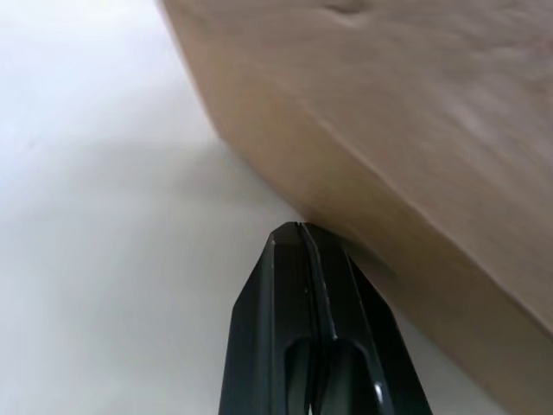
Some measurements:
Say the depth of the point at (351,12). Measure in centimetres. 6.3 centimetres
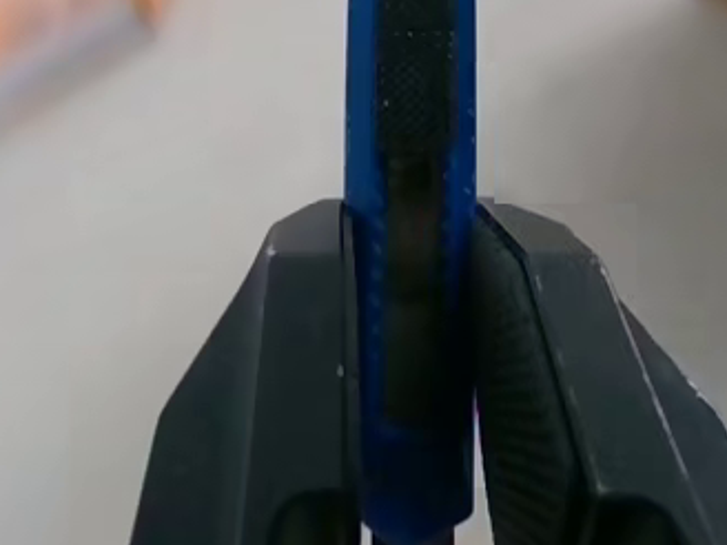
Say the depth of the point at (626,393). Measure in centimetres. 6.5 centimetres
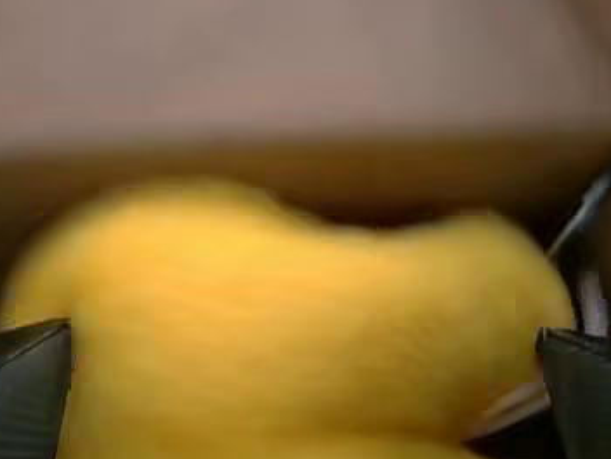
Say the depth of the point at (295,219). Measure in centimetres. 10.7 centimetres
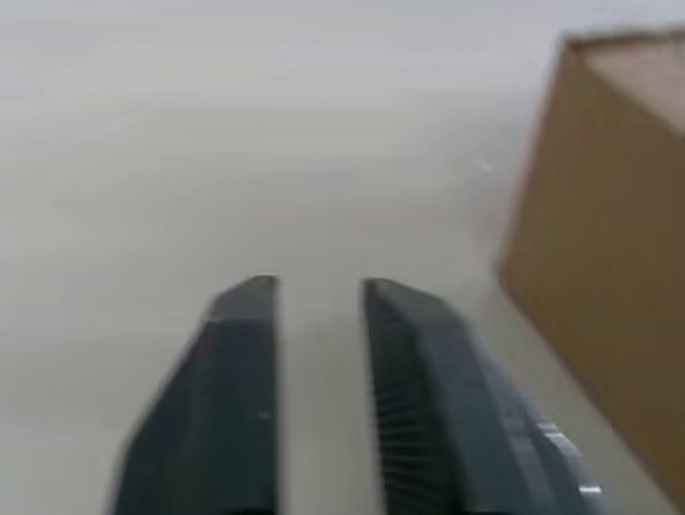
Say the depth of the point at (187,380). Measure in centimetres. 6.9 centimetres
